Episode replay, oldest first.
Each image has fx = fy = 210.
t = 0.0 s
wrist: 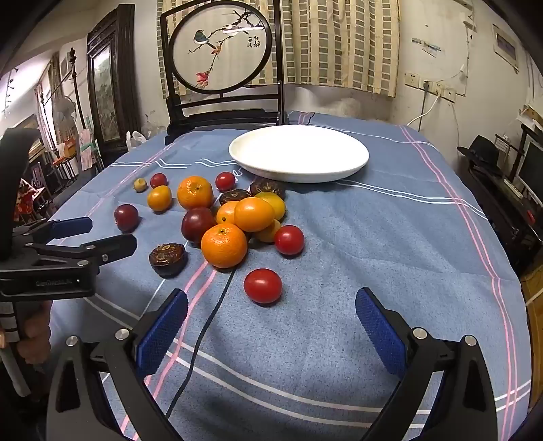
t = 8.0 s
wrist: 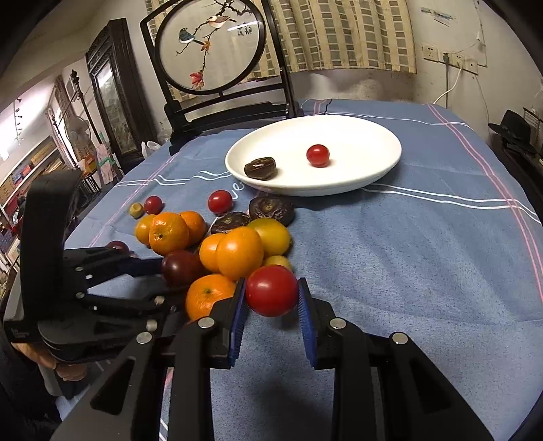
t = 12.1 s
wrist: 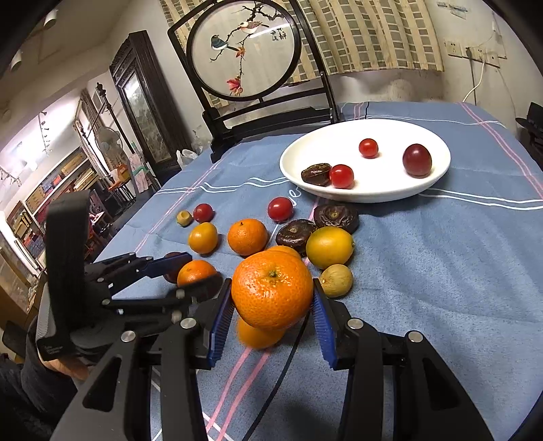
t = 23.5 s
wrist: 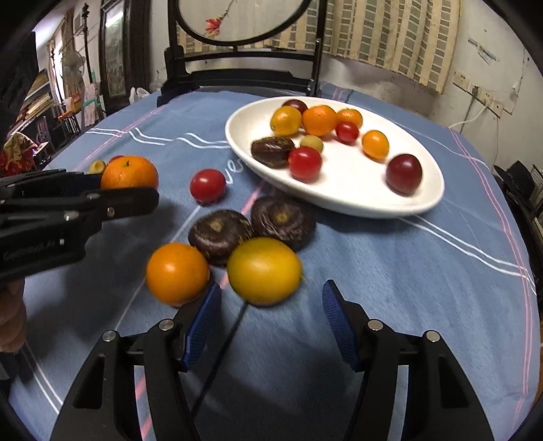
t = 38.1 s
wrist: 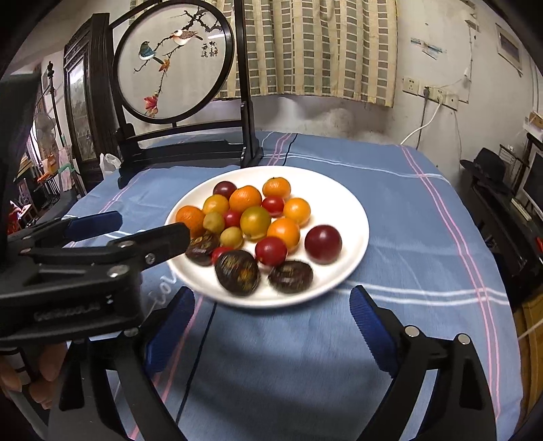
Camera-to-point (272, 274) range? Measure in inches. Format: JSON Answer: {"estimate_in": 7.7}
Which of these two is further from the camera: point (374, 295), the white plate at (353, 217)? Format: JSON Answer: {"estimate": "white plate at (353, 217)"}
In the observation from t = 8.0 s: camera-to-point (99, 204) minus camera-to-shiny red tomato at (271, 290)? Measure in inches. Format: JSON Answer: {"estimate_in": 12.2}
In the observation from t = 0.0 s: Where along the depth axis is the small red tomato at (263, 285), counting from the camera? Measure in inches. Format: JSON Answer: {"estimate_in": 6.3}
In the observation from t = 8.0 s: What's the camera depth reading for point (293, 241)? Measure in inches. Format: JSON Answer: {"estimate_in": 7.6}
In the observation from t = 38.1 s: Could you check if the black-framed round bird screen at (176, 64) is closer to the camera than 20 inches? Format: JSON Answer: {"estimate": true}
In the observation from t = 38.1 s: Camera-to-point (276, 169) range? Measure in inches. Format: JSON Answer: {"estimate_in": 13.5}
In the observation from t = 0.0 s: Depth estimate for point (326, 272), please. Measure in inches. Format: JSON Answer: {"estimate_in": 7.5}
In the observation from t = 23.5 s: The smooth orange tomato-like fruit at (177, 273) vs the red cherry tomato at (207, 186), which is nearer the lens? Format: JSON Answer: {"estimate": "smooth orange tomato-like fruit"}
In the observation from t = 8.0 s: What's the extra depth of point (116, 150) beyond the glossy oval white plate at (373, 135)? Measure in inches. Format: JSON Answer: {"estimate_in": 44.7}
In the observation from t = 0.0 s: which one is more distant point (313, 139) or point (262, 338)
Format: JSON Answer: {"estimate": "point (313, 139)"}
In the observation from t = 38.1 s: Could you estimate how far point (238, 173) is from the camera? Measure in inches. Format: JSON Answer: {"estimate_in": 13.4}
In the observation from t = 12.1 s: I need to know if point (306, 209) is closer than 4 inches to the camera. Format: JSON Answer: {"estimate": false}
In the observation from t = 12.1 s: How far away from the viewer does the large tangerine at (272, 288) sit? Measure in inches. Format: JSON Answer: {"estimate_in": 3.8}
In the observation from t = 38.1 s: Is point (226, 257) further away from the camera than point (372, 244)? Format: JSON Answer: {"estimate": false}
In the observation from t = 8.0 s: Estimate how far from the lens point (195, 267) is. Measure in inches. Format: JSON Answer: {"estimate_in": 6.6}
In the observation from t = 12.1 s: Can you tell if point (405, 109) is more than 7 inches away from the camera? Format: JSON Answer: {"estimate": true}
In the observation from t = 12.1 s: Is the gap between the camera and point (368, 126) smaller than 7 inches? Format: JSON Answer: {"estimate": false}
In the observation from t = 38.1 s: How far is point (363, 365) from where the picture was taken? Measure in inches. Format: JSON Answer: {"estimate_in": 5.6}
